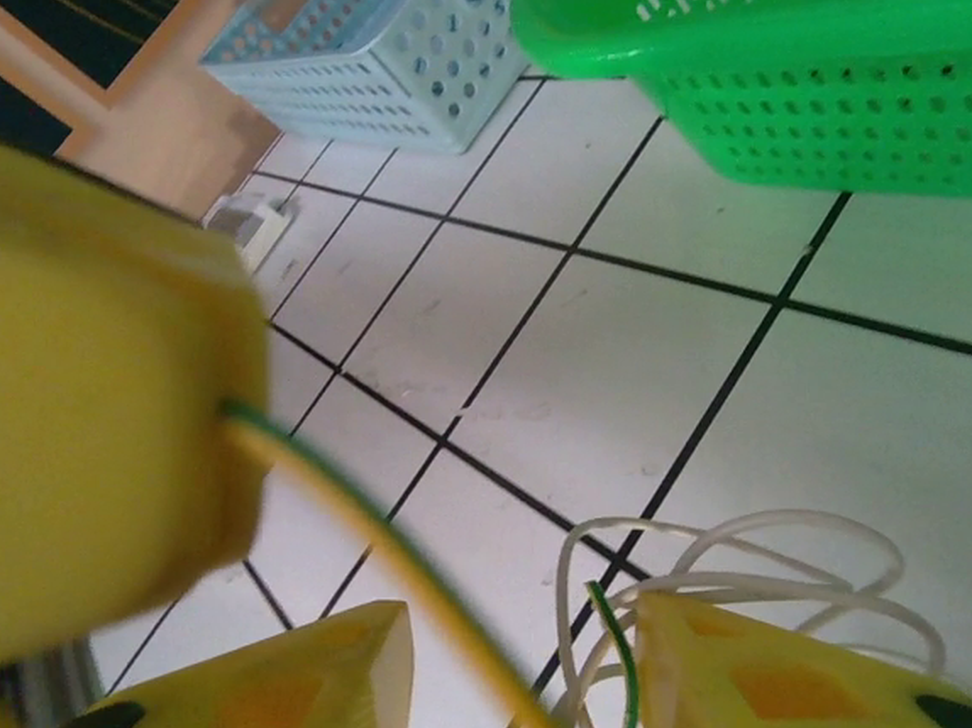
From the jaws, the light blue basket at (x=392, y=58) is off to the left as seen in the photo.
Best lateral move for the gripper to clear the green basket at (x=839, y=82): left.
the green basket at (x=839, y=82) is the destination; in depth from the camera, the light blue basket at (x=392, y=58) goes closer
